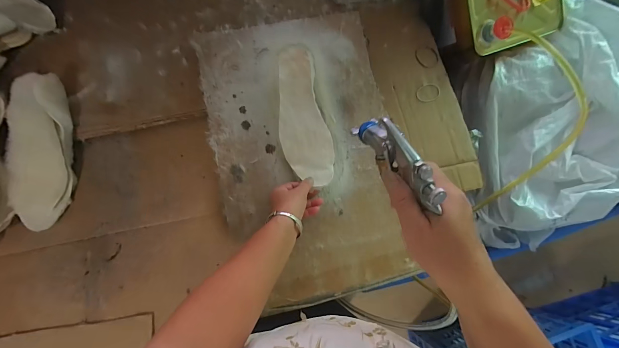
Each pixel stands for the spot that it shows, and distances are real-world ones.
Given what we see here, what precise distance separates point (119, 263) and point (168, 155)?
0.703ft

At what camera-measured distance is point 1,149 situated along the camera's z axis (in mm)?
501

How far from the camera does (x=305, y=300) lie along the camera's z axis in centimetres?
51.5

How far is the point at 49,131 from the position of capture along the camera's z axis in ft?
1.650

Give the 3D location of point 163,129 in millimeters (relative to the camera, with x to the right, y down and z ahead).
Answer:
(-282, -87, 550)

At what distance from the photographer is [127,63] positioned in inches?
22.84

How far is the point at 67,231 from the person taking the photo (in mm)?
511

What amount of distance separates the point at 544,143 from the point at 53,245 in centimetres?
98.5

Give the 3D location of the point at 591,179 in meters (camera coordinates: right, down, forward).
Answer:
(0.586, 0.011, 0.590)

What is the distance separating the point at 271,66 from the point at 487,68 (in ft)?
1.710

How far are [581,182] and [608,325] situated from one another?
80.9 centimetres

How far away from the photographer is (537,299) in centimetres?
131.3

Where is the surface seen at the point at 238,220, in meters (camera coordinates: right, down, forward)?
(-0.132, 0.086, 0.525)

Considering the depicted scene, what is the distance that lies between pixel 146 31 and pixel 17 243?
47.1cm

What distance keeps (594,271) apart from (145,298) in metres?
1.837

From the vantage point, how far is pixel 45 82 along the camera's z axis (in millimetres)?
514

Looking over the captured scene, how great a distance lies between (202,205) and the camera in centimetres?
53.9

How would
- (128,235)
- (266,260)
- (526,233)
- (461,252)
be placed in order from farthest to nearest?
(526,233)
(128,235)
(266,260)
(461,252)

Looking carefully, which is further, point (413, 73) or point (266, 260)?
point (413, 73)

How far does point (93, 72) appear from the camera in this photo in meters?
0.575

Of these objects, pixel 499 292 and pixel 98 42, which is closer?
pixel 499 292

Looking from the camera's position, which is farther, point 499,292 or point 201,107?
point 201,107

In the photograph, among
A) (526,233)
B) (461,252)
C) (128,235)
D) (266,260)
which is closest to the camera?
(461,252)
